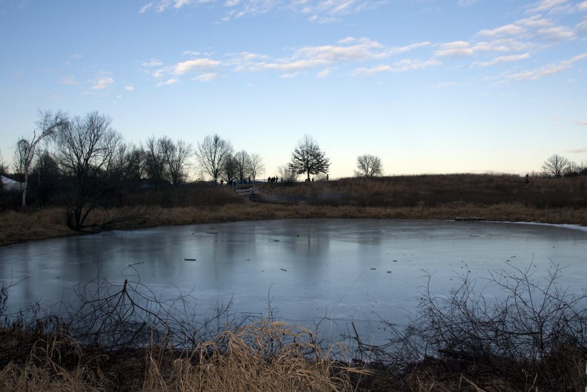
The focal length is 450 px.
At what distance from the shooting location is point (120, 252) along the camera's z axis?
41.2 ft

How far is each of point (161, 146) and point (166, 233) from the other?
139 feet

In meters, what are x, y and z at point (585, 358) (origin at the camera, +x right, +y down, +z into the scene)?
(2.54, 1.42, 3.87)

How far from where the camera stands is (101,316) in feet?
17.6

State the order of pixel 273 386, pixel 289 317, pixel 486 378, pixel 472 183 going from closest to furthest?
pixel 273 386 → pixel 486 378 → pixel 289 317 → pixel 472 183

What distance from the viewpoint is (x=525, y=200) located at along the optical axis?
95.6 feet

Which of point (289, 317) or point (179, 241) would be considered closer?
point (289, 317)

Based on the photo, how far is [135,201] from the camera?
2883 cm

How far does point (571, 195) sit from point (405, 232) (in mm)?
20512

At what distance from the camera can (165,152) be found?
192 feet

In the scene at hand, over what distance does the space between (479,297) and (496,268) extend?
309cm

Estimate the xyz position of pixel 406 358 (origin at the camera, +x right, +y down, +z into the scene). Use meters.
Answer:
(1.07, 1.53, 4.22)

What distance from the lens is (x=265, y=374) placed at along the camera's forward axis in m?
3.08

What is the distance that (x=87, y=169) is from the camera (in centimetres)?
1826

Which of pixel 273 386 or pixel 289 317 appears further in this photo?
pixel 289 317

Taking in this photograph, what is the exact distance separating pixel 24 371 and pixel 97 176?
52.8ft

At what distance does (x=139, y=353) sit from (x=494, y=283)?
588cm

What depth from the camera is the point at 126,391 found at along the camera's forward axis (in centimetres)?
374

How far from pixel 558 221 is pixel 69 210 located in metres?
22.1

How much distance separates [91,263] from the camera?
10.6 metres

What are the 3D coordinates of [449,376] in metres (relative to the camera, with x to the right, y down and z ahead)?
(1.30, 1.50, 3.73)

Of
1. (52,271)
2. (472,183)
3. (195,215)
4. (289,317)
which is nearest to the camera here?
(289,317)

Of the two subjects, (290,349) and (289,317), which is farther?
(289,317)
